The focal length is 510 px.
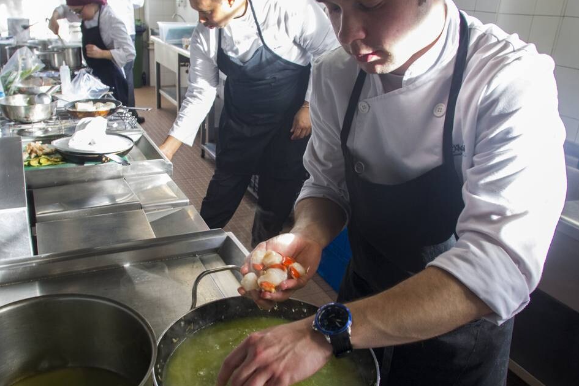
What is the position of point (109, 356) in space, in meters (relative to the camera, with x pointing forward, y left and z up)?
(0.84, 0.31, -0.28)

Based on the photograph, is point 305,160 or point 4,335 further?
point 305,160

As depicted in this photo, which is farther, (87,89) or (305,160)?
(87,89)

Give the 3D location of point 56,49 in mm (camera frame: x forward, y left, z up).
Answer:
(4888, 2303, 1417)

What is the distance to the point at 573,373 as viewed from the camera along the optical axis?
85.9 inches

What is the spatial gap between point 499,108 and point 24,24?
641cm

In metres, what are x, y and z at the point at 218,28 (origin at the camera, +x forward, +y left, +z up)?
(2.74, 0.39, 0.89)

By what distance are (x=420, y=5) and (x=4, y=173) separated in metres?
1.28

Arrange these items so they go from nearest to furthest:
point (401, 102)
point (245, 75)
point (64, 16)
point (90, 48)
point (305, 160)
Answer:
point (401, 102) → point (305, 160) → point (245, 75) → point (90, 48) → point (64, 16)

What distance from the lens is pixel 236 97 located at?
287 centimetres

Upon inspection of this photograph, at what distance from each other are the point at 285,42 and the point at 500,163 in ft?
6.55

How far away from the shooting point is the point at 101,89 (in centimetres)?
330

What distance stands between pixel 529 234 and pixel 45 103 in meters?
2.70

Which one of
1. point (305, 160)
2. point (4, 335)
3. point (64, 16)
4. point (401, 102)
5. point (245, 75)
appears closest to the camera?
point (4, 335)

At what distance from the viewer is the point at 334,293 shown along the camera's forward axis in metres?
3.03

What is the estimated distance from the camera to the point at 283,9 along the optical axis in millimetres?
2732

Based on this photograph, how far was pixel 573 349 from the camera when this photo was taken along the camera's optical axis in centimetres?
230

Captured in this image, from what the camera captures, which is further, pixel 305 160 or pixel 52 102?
pixel 52 102

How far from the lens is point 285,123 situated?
2.89m

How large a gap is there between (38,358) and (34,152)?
1530 millimetres

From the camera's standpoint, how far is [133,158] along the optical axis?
2.27 m

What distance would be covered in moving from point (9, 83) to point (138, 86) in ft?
16.8

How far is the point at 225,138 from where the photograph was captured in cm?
297
